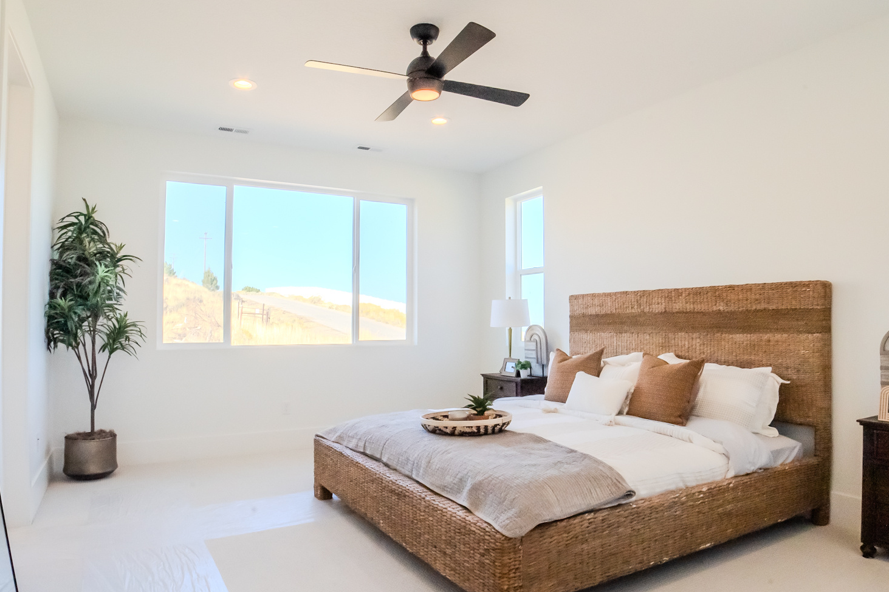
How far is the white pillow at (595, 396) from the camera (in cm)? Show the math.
Opposite edges: (570, 388), (626, 399)
Physical span ~ 34.6 cm
Span in pixels = sqrt((626 - 570)**2 + (399 - 388)**2) = 57 px
Focal length ~ 600 px
Depth = focal length * physical span / span in pixels = 600 * 34.6 / 57 = 364.2 cm
